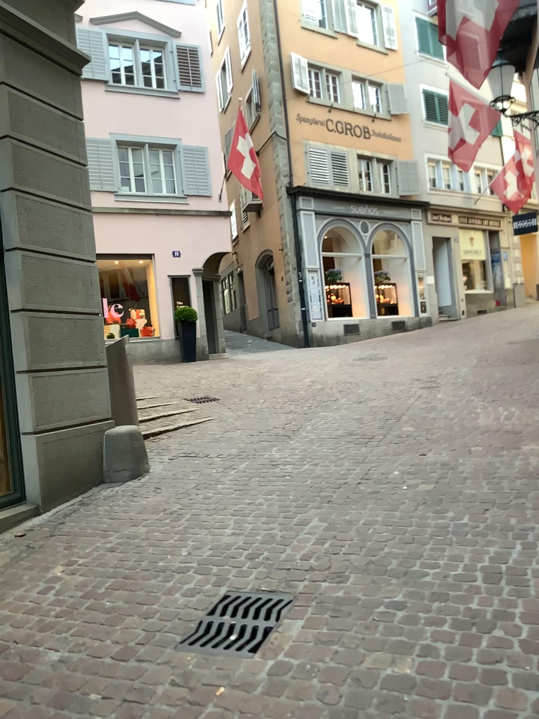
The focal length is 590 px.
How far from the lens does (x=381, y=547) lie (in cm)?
317

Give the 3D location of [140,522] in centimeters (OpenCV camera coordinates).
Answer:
(-87, 116, 405)

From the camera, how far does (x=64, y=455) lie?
491 cm

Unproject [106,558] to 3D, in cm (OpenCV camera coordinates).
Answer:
(-95, 122, 350)

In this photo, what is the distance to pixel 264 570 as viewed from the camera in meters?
3.12

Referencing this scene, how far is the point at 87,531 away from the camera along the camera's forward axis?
4.02 meters

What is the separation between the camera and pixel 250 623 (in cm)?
258

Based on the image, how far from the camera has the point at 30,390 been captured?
4598 mm

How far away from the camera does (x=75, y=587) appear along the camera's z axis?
3164 millimetres

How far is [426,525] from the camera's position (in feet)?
11.1

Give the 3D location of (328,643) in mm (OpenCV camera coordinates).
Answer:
(237, 1147, 2338)

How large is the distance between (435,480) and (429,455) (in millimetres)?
690

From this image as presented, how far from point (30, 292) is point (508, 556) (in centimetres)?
381

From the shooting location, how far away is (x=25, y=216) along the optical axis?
471 centimetres

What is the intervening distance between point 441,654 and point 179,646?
3.45ft

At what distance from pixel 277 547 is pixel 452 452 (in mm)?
2059

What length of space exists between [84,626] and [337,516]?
163cm
